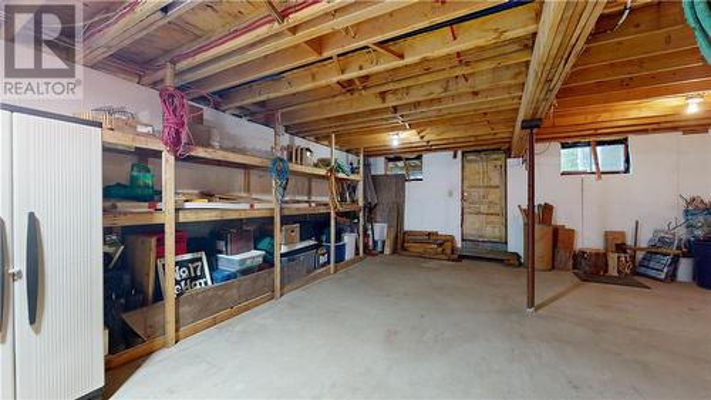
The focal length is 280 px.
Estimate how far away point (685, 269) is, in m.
4.21
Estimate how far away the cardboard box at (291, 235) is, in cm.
374.2
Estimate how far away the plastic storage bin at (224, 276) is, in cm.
282.1
